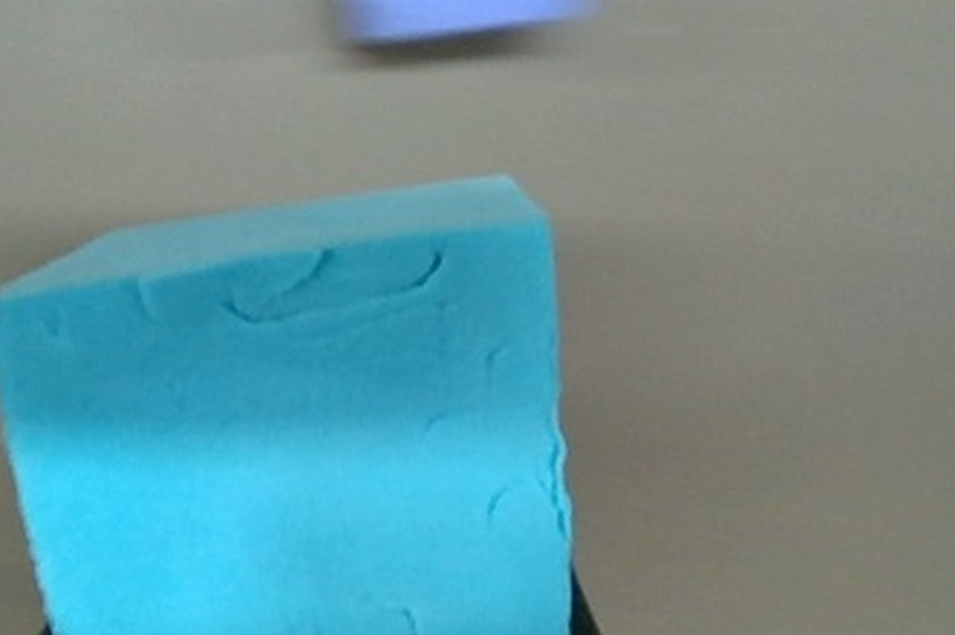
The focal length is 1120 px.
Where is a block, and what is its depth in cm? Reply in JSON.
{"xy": [284, 440], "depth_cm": 12.2}
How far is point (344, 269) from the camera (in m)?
0.118
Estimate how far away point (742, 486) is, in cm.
37.8
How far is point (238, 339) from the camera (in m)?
0.119
